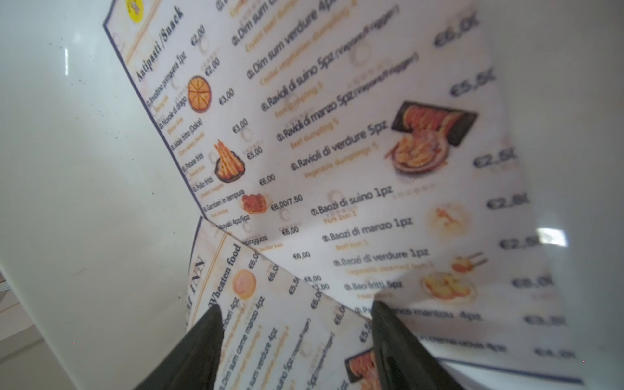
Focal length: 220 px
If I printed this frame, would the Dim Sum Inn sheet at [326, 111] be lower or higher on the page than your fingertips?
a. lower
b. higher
b.
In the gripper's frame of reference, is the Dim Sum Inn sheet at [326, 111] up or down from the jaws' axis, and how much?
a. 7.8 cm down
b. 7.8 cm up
b.
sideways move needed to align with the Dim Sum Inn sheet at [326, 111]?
0.8 cm right.
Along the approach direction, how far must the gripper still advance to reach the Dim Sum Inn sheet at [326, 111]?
1.5 cm.
